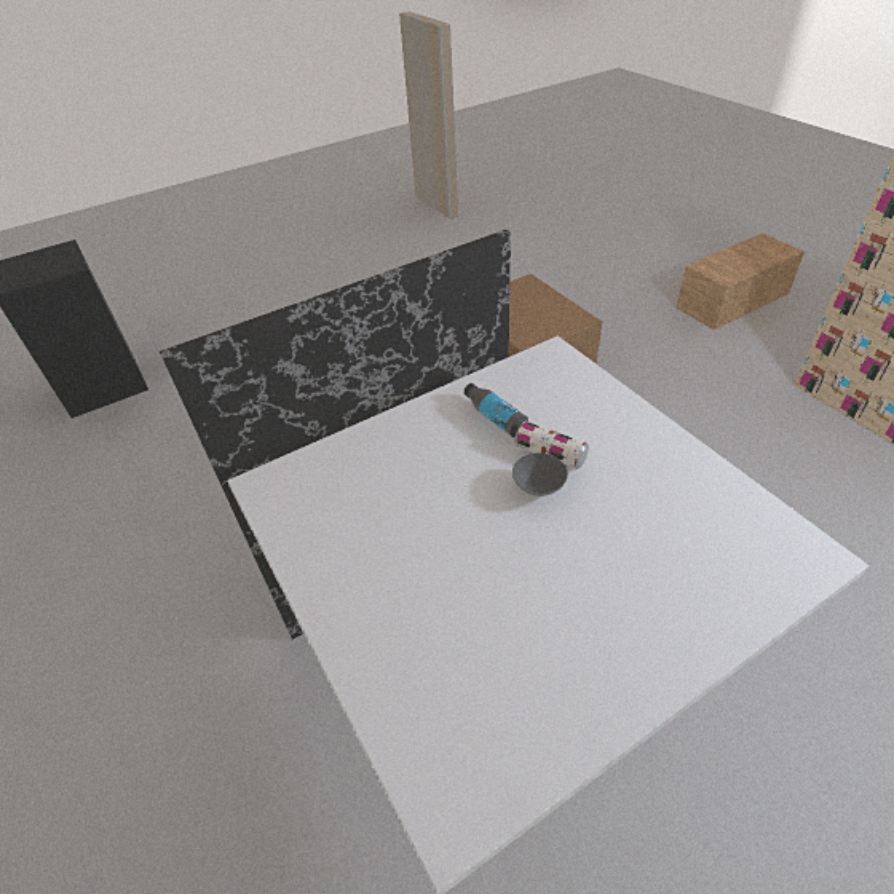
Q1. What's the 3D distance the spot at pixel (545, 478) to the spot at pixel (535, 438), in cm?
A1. 7.8

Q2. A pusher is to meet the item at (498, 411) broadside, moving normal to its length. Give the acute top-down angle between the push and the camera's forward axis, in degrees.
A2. 51

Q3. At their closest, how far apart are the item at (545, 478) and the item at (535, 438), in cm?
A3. 1.4

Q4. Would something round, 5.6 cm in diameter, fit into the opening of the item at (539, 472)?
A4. Yes

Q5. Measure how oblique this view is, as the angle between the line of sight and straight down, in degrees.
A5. 45

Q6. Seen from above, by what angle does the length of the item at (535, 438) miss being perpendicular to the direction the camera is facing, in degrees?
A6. 32

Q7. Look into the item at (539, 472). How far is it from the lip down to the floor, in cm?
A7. 3.4

